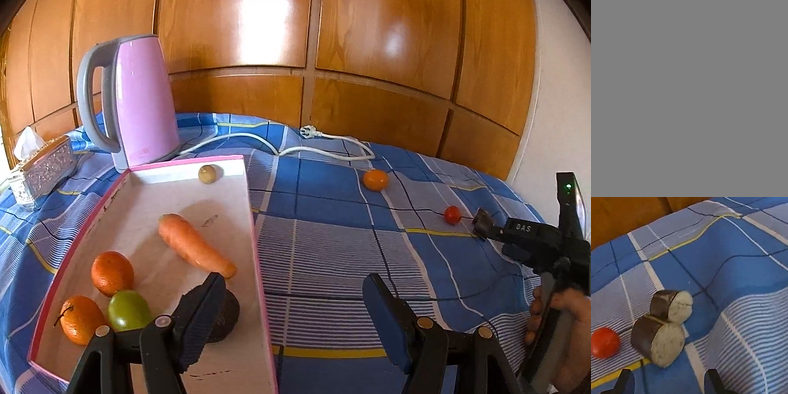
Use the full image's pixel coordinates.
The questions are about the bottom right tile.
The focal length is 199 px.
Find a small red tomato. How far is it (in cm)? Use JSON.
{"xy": [604, 341], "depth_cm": 17.2}
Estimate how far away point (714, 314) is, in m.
0.167
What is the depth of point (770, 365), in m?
0.117
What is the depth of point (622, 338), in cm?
19.3
